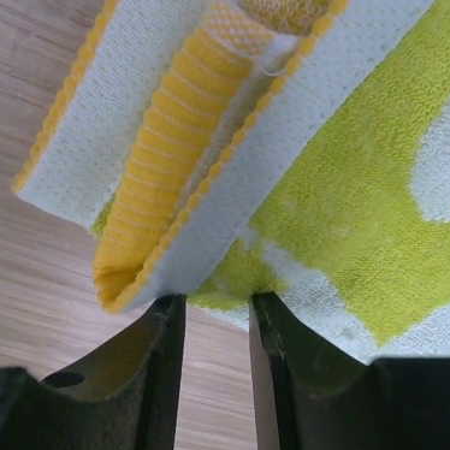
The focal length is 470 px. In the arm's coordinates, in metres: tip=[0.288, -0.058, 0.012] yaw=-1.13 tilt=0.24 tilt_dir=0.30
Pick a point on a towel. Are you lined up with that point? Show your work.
Towel: pixel (362, 131)
Spot straight below the gripper: (220, 291)
Offset right in the image ~ 0.035 m
Offset up in the image ~ 0.055 m
Image right, in the arm's axes = (cos(yaw), sin(yaw)) = (cos(-1.13), sin(-1.13)) = (0.427, -0.904)
Image up, in the arm's axes = (-sin(yaw), cos(yaw)) = (0.904, 0.427)
Move = offset right * image right + offset up * image up = 0.035 * (0.427, -0.904) + 0.055 * (0.904, 0.427) = (0.065, -0.008) m
Goal = tip + move = (0.288, -0.058) + (0.065, -0.008) = (0.353, -0.066) m
Length of the move = sqrt(0.065**2 + (-0.008)**2) = 0.065 m
Lined up (within 0.02 m)? 0.065 >= 0.02, so no
